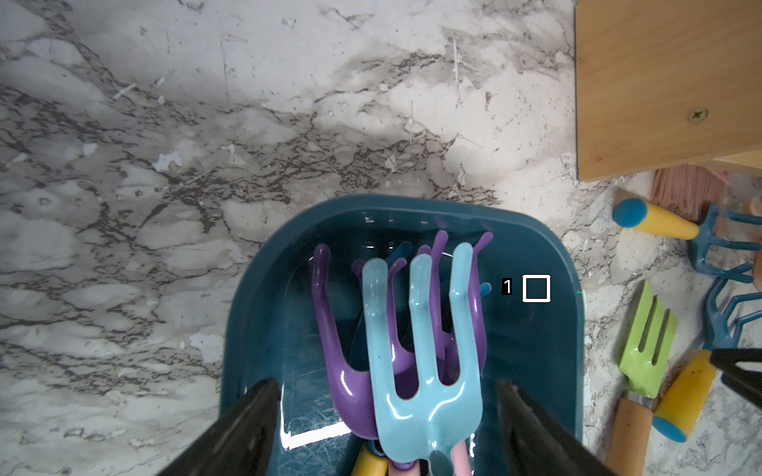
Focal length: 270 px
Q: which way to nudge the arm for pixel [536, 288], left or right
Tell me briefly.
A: Right for pixel [536, 288].
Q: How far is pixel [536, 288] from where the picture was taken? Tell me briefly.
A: About 14.9 cm from the camera.
